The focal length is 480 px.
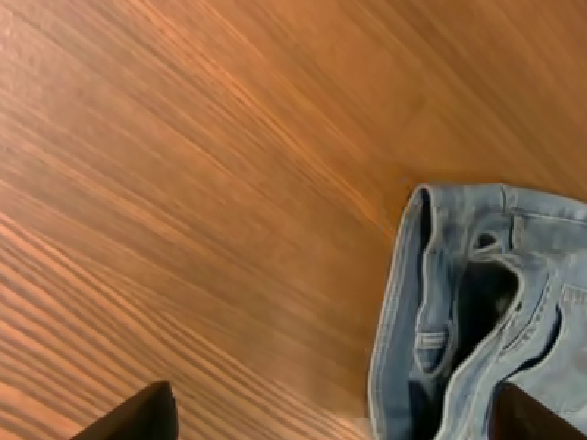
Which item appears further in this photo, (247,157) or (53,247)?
(247,157)

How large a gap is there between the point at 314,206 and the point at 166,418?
228mm

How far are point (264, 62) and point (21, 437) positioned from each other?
0.250 meters

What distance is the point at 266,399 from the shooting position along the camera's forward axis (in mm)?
311

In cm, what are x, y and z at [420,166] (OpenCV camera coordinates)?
(9.2, -3.9, 34.0)

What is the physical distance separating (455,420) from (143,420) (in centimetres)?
25.5

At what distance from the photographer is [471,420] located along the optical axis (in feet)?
0.967

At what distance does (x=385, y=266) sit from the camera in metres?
0.336

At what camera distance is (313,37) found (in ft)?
0.996

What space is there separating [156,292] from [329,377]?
5.19 inches

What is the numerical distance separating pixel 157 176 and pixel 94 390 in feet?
0.411

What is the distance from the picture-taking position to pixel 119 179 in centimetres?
27.0

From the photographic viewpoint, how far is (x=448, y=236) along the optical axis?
33.5cm

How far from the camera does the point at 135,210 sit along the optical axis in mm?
274

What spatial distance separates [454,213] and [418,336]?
0.310 ft

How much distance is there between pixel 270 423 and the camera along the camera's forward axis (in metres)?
0.313

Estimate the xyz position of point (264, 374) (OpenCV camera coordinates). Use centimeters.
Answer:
(-1.8, 10.1, 30.9)

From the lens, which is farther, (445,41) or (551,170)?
(551,170)

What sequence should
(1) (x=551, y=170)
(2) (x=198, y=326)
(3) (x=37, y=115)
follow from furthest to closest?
(1) (x=551, y=170) > (2) (x=198, y=326) > (3) (x=37, y=115)

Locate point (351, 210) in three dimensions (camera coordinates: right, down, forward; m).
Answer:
(0.040, -0.006, 0.323)

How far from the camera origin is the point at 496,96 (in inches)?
14.24

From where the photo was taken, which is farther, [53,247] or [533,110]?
[533,110]

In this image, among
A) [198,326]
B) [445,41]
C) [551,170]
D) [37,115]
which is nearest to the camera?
[37,115]
